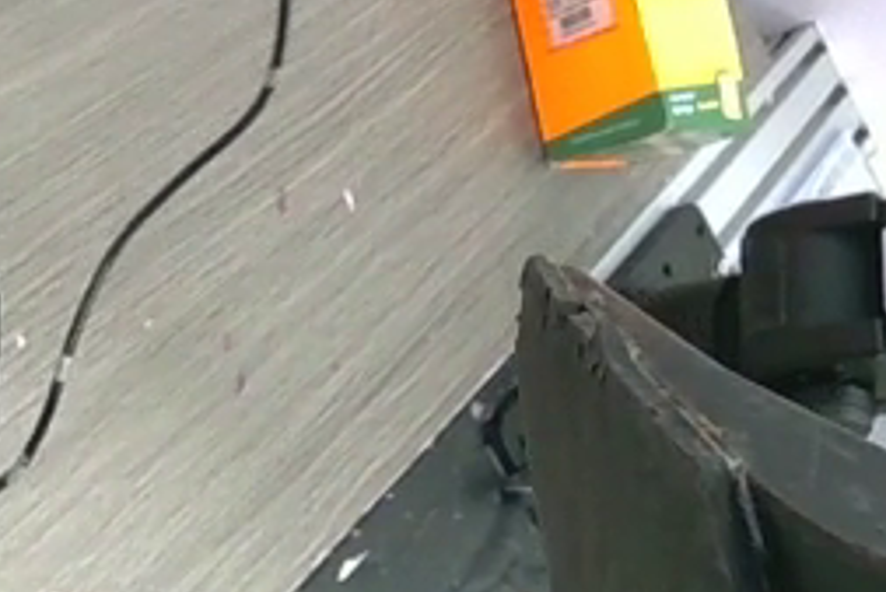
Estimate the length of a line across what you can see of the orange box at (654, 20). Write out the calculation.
Real span ~ 9.5 cm
Edges: (525, 47), (727, 5)
Span in pixels = sqrt((727 - 525)**2 + (47 - 5)**2) = 206 px
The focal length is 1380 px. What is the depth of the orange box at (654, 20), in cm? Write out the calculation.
Distance from the camera = focal length * real span / span in pixels = 1380 * 9.5 / 206 = 63.6 cm
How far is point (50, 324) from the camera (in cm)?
44.1
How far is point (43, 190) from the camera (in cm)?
45.2
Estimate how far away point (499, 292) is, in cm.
58.5
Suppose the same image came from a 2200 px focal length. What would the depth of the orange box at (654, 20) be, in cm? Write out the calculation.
Distance from the camera = focal length * real span / span in pixels = 2200 * 9.5 / 206 = 101.5 cm
